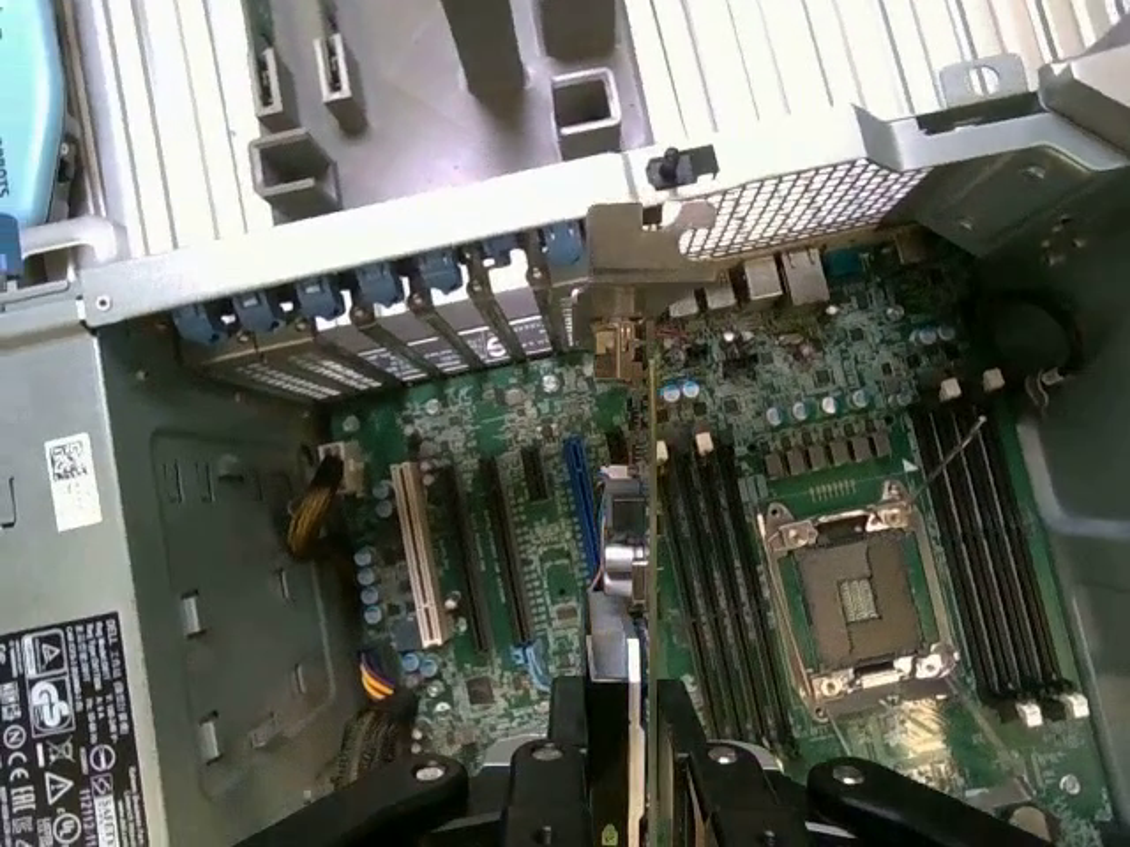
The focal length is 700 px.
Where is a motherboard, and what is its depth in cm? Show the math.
Position in the image: (857, 595)
Endpoints: (374, 671), (1042, 531)
Span in the image = √((1042 − 374)² + (671 − 531)²) = 683 px
Real span ≈ 31.3 cm
Depth = focal length × real span ÷ span in the image = 700 × 31.3 ÷ 683 = 32.1 cm
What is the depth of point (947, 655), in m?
0.318
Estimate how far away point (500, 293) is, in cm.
23.7
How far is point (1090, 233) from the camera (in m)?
0.252
